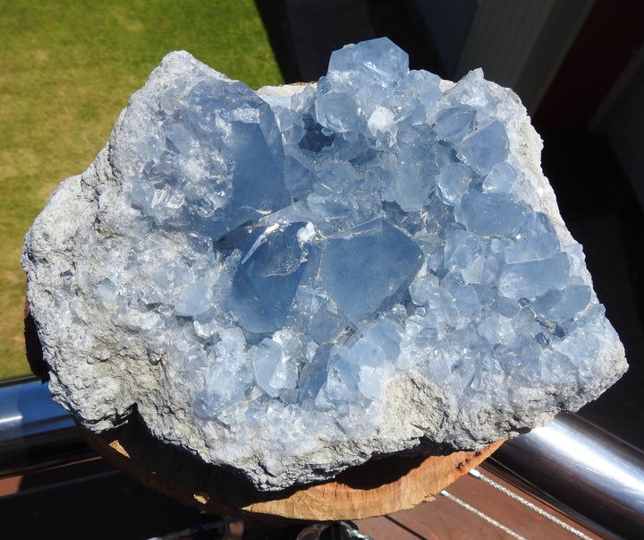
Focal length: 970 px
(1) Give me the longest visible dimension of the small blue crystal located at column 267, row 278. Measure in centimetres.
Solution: 4.4
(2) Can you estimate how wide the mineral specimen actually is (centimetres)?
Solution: 22.4
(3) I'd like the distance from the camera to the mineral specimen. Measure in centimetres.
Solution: 39.1
